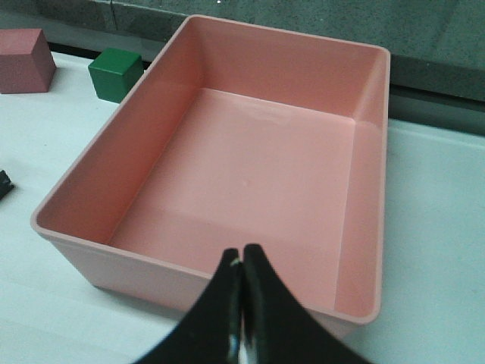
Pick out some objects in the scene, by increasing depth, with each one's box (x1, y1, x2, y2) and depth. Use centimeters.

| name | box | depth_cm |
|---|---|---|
| green block | [88, 49, 143, 102] | 46.4 |
| pink plastic bin | [32, 16, 390, 336] | 46.6 |
| dark pink block | [0, 29, 56, 93] | 47.3 |

